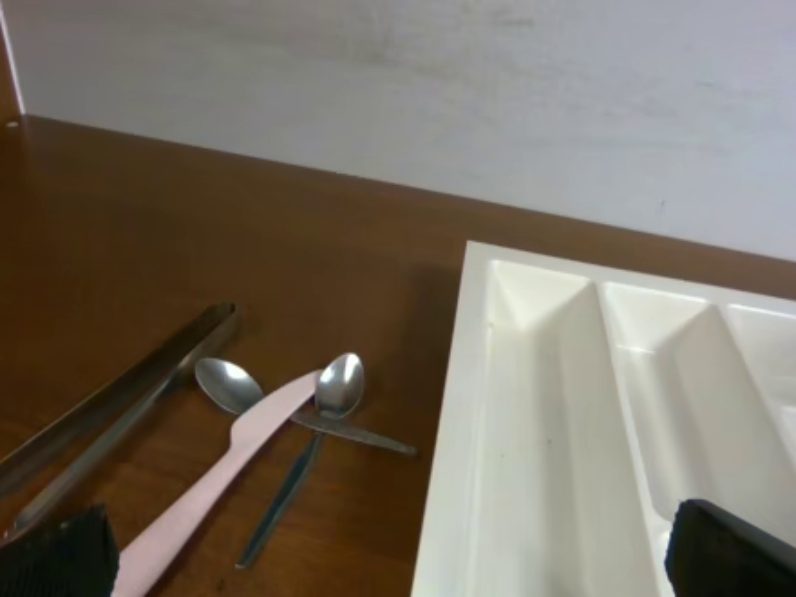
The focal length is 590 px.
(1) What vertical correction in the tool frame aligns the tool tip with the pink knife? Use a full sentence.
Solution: In end-effector coordinates, the vertical delta from the gripper's pointing axis to the pink knife is 12.6 cm down.
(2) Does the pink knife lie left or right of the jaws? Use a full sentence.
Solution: With the gripper as reference, the pink knife sits to the left.
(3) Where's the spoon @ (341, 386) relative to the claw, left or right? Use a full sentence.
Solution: The side of the gripper that the spoon @ (341, 386) is on is the left.
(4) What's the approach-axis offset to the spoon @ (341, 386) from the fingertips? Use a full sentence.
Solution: Measured along the approach axis, the fingertips are short of the spoon @ (341, 386) by 21.1 cm.
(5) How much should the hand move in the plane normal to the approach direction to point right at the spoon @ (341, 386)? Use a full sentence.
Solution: In the end effector's frame, pointing the fingers straight at the spoon @ (341, 386) calls for a shift of 3.1 cm left and 10.3 cm down.
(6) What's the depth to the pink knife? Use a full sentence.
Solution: The estimated depth of the pink knife from the camera is 24.9 cm.
